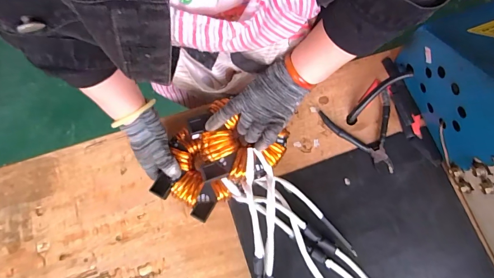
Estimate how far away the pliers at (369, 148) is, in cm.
56.3
